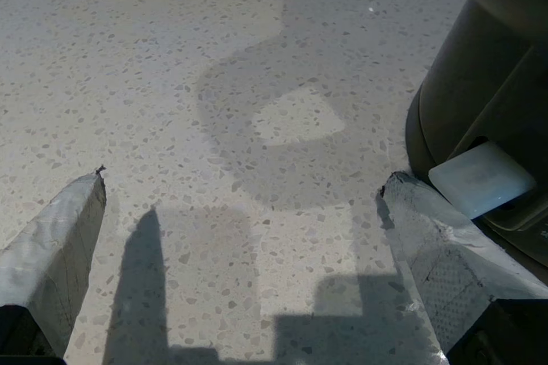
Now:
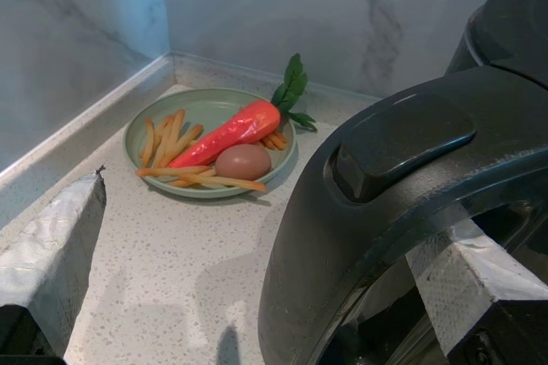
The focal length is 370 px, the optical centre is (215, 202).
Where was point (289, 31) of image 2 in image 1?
out of view
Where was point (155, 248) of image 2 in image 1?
[123, 39]
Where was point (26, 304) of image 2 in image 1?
on the gripper
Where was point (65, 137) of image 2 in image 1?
out of view
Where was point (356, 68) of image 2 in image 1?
out of view
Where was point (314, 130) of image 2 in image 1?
out of view
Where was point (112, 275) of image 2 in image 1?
[58, 80]
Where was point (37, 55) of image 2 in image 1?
out of view
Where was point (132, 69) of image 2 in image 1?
out of view
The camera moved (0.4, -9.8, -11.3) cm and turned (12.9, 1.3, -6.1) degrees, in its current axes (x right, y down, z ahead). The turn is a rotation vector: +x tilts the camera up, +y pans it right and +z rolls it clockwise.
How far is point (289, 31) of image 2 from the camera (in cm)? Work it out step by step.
Match in image 1: out of view, so can't triangulate
Depth by eye ~ 41.1 cm
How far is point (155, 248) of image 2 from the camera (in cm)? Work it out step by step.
Match in image 1: (123, 39)
Lens distortion: small
With the camera's turn undone = (123, 39) rotated by (-12.9, -1.3, 6.1) degrees = (133, 122)
Shift in y = 122 - 248 = -126 px
Pixels from centre = 122 - 202 = -80 px
Depth = (focal length * move down - pixels from centre * move ahead) / shift = (370 * (-9.8) - (-80) * (-11.3)) / (-126) = (-3626 - 904) / (-126) = -4530 / (-126) = 36.0 cm
